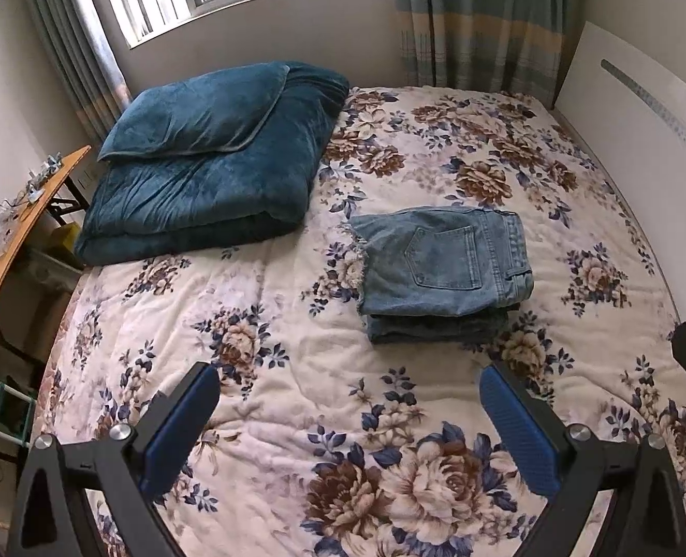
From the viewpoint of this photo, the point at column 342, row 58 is 118.6 centimeters away.
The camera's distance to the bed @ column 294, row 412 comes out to 51.8 centimeters.
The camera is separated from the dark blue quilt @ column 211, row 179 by 73.4 centimeters.
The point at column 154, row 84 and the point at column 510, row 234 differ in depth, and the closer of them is the point at column 510, row 234.
